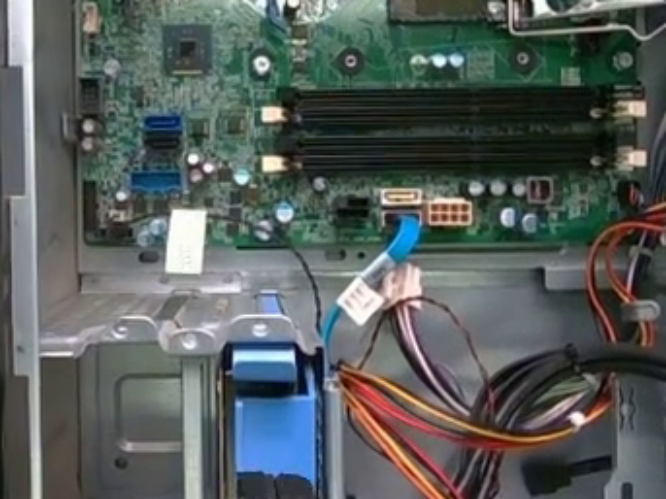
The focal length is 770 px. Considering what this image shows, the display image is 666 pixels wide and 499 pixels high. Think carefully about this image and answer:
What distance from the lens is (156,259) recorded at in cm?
33.9

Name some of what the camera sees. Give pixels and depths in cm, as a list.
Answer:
- drive cage (129, 414): 35.1 cm
- blue-framed disk (268, 404): 20.1 cm

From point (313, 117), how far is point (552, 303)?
0.139 metres

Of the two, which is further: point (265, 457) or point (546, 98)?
point (546, 98)

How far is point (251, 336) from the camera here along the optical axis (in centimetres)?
19.9

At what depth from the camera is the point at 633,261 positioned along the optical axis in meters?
0.343

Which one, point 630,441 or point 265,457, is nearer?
point 265,457

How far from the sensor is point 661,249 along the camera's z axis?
34.0cm

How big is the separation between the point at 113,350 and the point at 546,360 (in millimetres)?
187

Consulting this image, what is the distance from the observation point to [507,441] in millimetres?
295

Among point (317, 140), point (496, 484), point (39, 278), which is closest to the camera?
point (39, 278)

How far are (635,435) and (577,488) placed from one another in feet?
0.235

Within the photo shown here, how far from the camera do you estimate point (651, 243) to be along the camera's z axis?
13.50 inches

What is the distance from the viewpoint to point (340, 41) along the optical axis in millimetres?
339

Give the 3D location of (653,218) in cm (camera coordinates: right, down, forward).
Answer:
(12.8, -1.3, 32.8)

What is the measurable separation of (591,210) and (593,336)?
2.32 inches

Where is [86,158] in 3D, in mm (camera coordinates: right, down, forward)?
(-109, -40, 328)

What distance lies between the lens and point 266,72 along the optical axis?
0.334 metres
